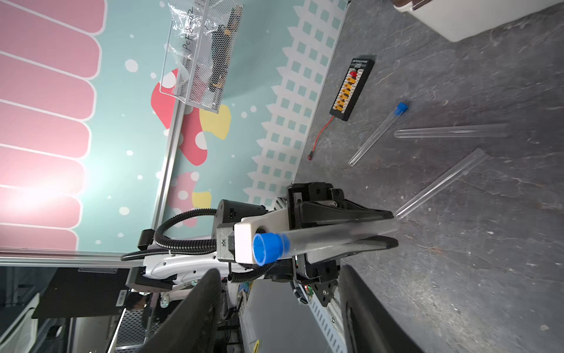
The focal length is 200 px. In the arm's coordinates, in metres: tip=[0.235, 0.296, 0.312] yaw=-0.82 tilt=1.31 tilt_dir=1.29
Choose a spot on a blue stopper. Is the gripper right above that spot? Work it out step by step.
Blue stopper: at (266, 248)
Going straight down, the gripper lands at: (525, 291)
Error right in the image ≈ -0.016 m
Error up in the image ≈ 0.018 m
Image right, in the arm's axes = (cos(yaw), sin(yaw)) = (cos(-0.82), sin(-0.82)) = (0.682, -0.731)
Image up, in the arm's axes = (-sin(yaw), cos(yaw)) = (0.731, 0.682)
Move = error right × image right + error up × image up = -0.016 × (0.682, -0.731) + 0.018 × (0.731, 0.682) = (0.002, 0.024) m
Target = tip + move = (0.235, 0.296) + (0.002, 0.024) = (0.237, 0.320) m
Length of the move = √(0.002² + 0.024²) = 0.024 m
Lined up (within 0.02 m)? 0.024 ≥ 0.02, so no
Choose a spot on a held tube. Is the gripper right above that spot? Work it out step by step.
Held tube: at (335, 236)
Going straight down, the gripper lands at: (525, 291)
Error right in the image ≈ -0.023 m
Error up in the image ≈ 0.032 m
Image right, in the arm's axes = (cos(yaw), sin(yaw)) = (cos(-0.82), sin(-0.82)) = (0.682, -0.731)
Image up, in the arm's axes = (-sin(yaw), cos(yaw)) = (0.731, 0.682)
Move = error right × image right + error up × image up = -0.023 × (0.682, -0.731) + 0.032 × (0.731, 0.682) = (0.008, 0.039) m
Target = tip + move = (0.235, 0.296) + (0.008, 0.039) = (0.243, 0.335) m
Length of the move = √(0.008² + 0.039²) = 0.040 m
Lined up (within 0.02 m)? 0.040 ≥ 0.02, so no
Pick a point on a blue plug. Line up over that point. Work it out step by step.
Blue plug: at (400, 108)
Going straight down, the gripper lands at: (525, 291)
Error right in the image ≈ -0.042 m
Error up in the image ≈ 0.284 m
Image right, in the arm's axes = (cos(yaw), sin(yaw)) = (cos(-0.82), sin(-0.82)) = (0.682, -0.731)
Image up, in the arm's axes = (-sin(yaw), cos(yaw)) = (0.731, 0.682)
Move = error right × image right + error up × image up = -0.042 × (0.682, -0.731) + 0.284 × (0.731, 0.682) = (0.179, 0.224) m
Target = tip + move = (0.235, 0.296) + (0.179, 0.224) = (0.414, 0.520) m
Length of the move = √(0.179² + 0.224²) = 0.287 m
Lined up to begin with (within 0.02 m)? 0.287 ≥ 0.02, so no
